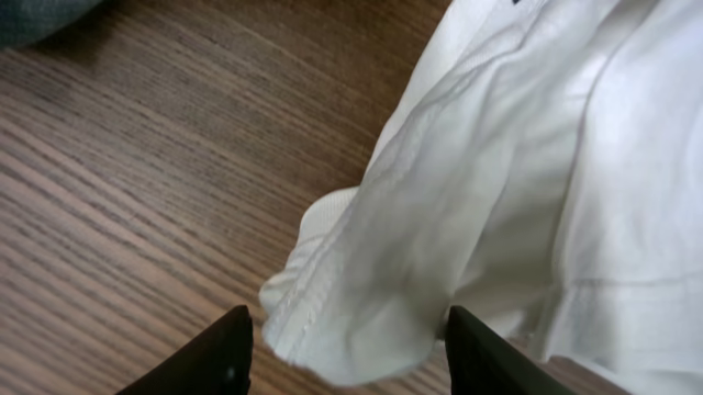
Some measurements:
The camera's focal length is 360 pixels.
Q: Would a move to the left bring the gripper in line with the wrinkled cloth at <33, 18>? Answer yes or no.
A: Yes.
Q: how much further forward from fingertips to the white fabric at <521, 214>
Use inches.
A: 1.1 in.
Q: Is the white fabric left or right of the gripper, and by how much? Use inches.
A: Right 2.2 in.
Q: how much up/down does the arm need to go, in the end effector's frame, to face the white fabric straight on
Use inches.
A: Up 0.7 in.
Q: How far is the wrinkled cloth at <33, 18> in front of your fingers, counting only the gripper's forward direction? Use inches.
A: 1.1 in.
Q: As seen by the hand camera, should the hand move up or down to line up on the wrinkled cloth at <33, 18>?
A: Up.
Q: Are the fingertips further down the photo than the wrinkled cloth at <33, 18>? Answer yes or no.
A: Yes.
